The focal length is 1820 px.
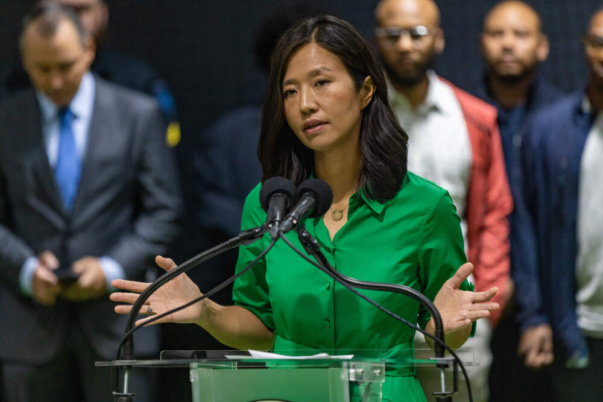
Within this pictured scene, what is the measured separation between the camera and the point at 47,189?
7422 mm

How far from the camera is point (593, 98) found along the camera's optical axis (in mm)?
7809

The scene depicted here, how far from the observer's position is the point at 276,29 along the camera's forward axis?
7.64 m

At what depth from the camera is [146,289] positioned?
11.5 ft

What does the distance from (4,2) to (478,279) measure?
3058mm

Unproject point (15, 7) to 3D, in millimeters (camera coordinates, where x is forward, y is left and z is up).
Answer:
(8914, 1401, 948)

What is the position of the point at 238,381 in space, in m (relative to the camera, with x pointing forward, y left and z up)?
(3.31, 0.11, -0.33)

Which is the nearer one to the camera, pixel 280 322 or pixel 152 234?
pixel 280 322

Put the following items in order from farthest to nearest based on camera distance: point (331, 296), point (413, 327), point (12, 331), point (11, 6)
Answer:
1. point (11, 6)
2. point (12, 331)
3. point (331, 296)
4. point (413, 327)

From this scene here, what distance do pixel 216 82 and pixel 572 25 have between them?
5.93ft

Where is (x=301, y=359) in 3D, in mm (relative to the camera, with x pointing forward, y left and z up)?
(3254, -1, -284)

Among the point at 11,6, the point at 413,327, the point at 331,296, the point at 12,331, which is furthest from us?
the point at 11,6

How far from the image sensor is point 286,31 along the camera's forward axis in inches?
172

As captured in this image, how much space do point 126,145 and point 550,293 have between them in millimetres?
1888

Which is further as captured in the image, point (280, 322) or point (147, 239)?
point (147, 239)

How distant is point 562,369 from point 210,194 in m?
1.71

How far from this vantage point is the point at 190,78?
9.18 meters

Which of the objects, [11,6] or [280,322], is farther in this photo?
[11,6]

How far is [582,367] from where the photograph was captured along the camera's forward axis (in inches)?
293

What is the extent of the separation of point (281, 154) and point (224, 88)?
15.8ft

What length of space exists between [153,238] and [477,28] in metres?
2.40

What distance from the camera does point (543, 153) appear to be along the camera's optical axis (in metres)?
7.82

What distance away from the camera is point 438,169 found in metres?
7.10
